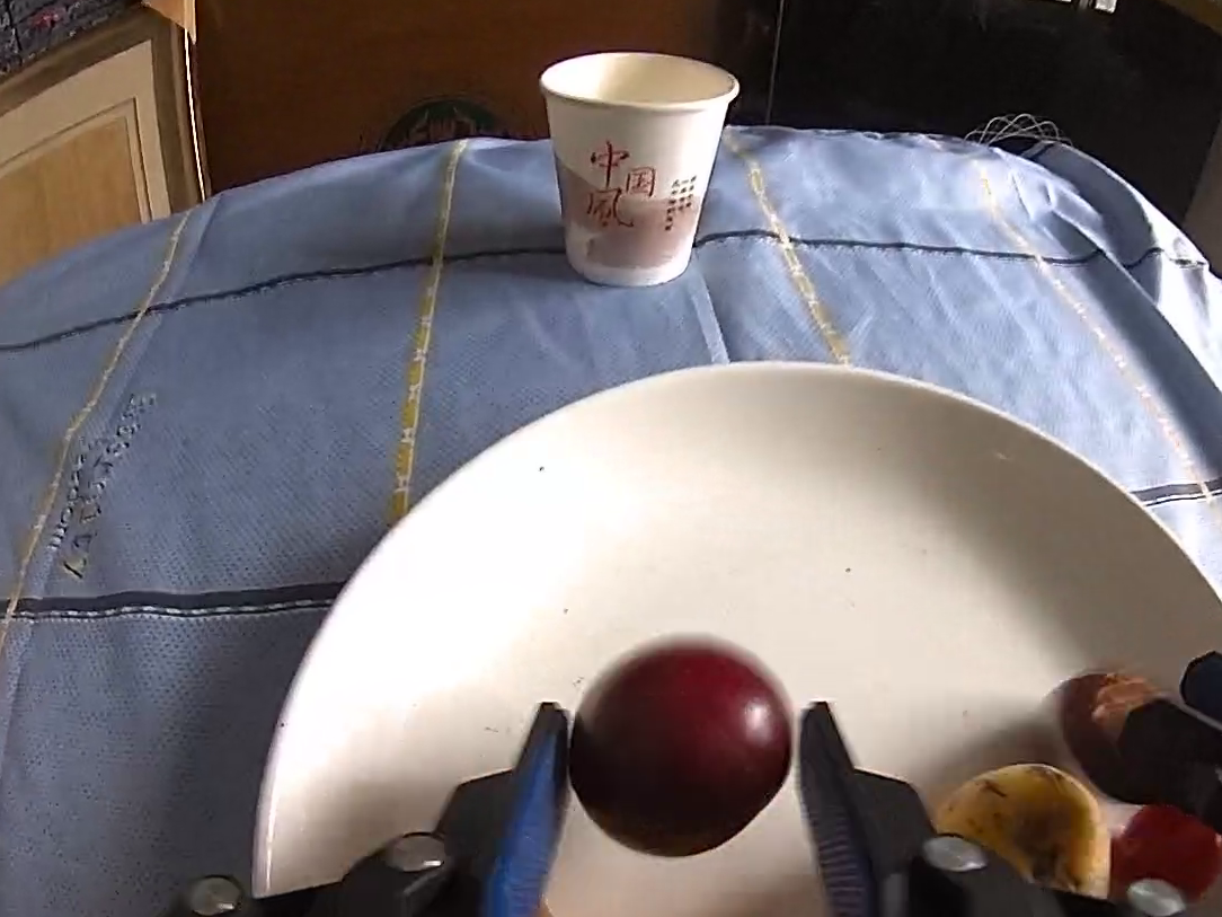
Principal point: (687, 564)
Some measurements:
Give the position of the paper cup in the camera frame (x right, y down, z forward), in inches. -> [-0.6, -5.4, 8.7]
Where would the dark red plum be in the camera's coordinate system (x right, y down, z forward)? Give x, y, z in inches. -> [0.0, 1.3, 4.0]
